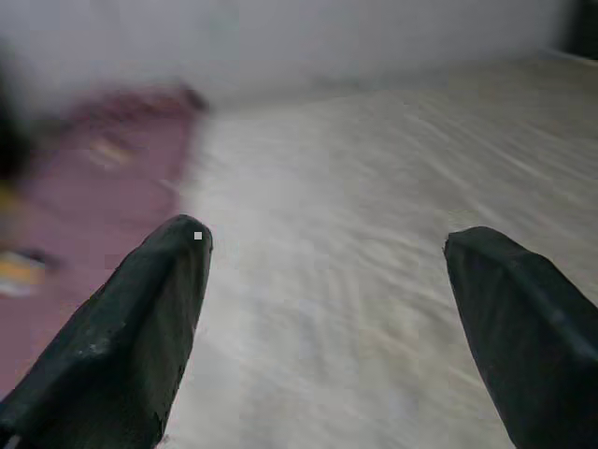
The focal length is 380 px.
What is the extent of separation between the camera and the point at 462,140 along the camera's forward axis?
1.023 meters

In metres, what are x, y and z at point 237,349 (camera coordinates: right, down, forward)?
(-0.088, 0.179, 0.540)

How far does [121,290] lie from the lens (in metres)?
0.066

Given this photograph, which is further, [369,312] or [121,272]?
[369,312]

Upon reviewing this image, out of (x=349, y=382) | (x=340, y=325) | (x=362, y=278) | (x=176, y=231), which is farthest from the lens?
(x=362, y=278)

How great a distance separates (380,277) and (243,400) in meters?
0.285

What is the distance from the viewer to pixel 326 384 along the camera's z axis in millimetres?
476

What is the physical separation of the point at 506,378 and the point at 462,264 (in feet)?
0.092

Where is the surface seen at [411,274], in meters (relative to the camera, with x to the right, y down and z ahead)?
(0.182, 0.084, 0.624)

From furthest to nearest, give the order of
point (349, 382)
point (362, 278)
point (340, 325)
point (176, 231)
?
point (362, 278), point (340, 325), point (349, 382), point (176, 231)

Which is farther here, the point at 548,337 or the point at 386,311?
the point at 386,311

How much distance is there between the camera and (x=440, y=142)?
1.027m

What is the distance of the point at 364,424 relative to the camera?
1.409 feet

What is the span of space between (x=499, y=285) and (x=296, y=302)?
1.766 ft

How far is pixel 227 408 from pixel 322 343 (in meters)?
0.148

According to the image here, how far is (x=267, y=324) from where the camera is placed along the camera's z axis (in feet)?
1.876

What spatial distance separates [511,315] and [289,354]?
47.8 centimetres

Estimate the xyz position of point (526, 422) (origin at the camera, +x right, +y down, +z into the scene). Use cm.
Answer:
(4.2, 3.7, 7.2)

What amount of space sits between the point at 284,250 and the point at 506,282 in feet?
2.122

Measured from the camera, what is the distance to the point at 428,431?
0.413 metres

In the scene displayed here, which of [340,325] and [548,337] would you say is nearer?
[548,337]

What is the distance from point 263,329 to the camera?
56.4cm

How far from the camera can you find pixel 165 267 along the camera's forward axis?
73 mm
